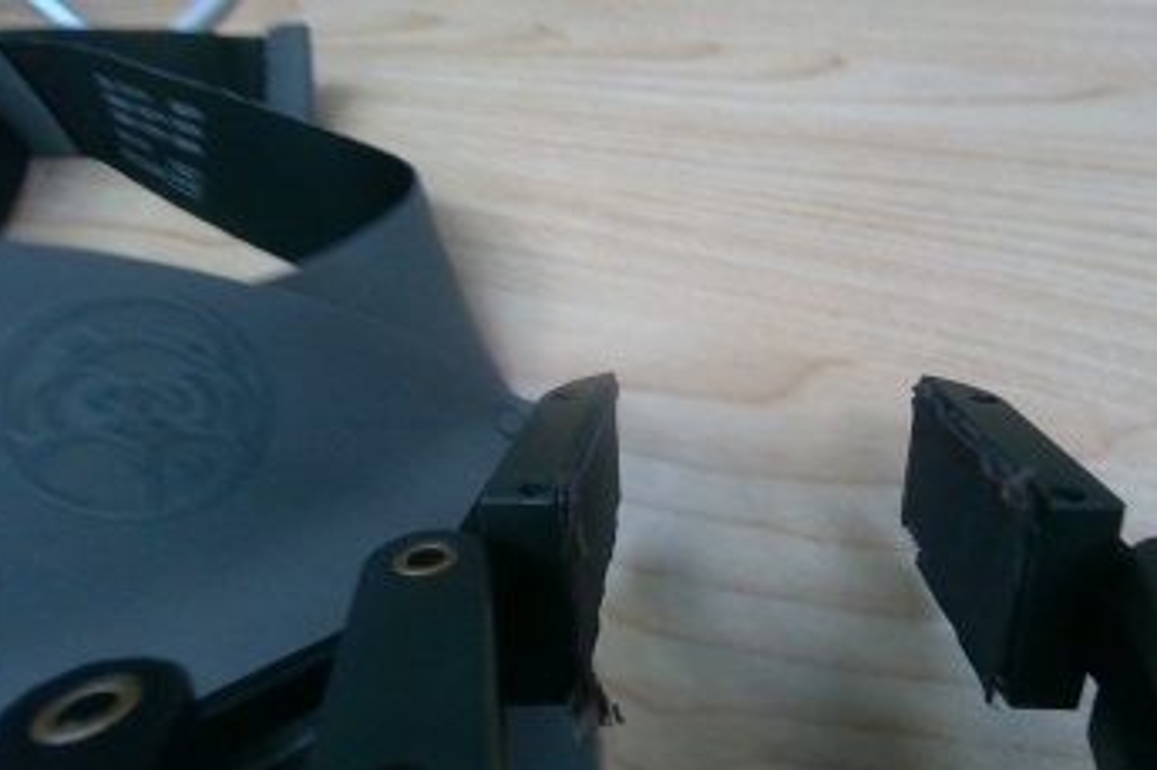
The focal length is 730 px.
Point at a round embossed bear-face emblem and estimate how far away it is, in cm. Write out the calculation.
Pixel: (129, 388)
Endpoints: (129, 300), (129, 516)
Size in the image = 516 - 300 = 216 px
Physical size ≈ 2.5 cm
Depth = focal length × physical size / size in the image = 730 × 2.5 / 216 = 8.4 cm
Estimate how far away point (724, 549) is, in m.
0.120
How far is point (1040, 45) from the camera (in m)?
0.192
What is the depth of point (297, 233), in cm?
16.0
